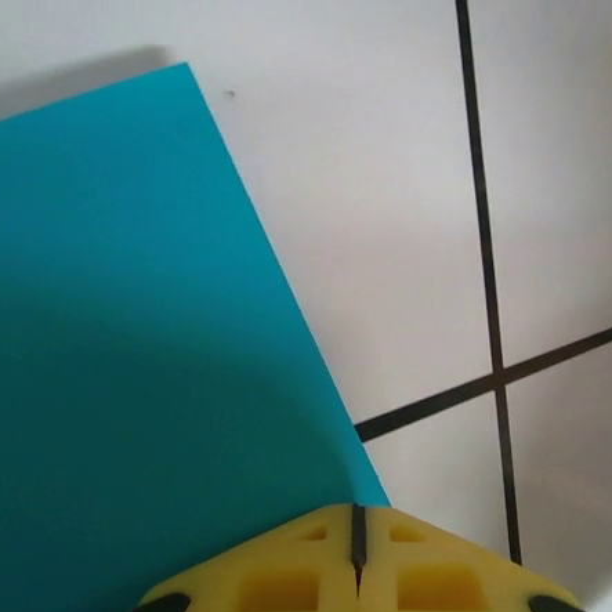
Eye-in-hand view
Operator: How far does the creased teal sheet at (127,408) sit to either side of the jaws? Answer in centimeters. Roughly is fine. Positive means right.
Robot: -3
